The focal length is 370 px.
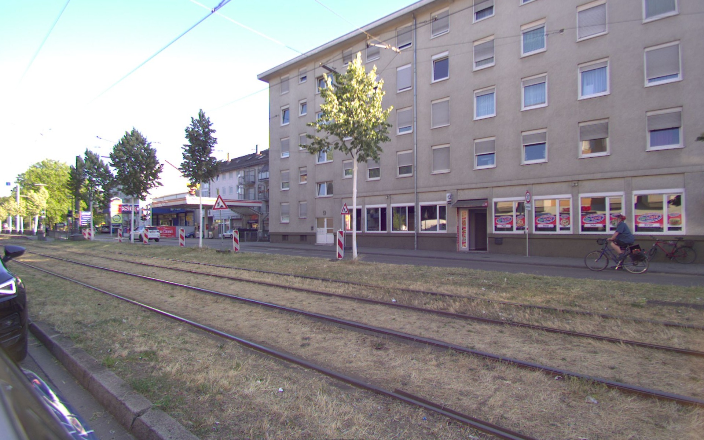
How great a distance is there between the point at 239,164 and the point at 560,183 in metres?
57.3

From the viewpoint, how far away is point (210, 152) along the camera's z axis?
19.2 meters

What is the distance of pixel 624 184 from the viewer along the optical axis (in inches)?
633

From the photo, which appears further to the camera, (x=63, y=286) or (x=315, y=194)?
(x=315, y=194)

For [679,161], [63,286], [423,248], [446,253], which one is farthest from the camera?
[423,248]

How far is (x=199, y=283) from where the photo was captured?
31.0 feet

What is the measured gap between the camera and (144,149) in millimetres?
26620

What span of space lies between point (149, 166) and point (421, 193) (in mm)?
19483

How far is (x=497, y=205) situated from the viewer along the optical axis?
20631 mm

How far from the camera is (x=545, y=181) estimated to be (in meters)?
18.1

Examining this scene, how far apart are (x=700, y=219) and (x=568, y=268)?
5610 mm

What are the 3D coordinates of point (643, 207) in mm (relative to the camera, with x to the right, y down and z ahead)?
(12776, -472, 15729)

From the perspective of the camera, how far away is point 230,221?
65.8 metres

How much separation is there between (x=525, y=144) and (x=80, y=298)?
1924 centimetres

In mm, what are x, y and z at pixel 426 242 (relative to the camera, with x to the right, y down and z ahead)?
(4879, 1408, 22349)

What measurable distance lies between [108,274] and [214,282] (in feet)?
14.1

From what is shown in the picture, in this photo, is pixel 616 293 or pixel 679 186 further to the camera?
pixel 679 186

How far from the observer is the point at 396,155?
78.2ft

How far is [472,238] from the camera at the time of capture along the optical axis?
22353 millimetres

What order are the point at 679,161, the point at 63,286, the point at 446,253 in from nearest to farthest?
the point at 63,286
the point at 679,161
the point at 446,253

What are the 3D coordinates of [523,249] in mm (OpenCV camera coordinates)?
(9079, 1506, 18761)

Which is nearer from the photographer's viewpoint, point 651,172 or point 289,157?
point 651,172

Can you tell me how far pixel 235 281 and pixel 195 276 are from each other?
1.94m
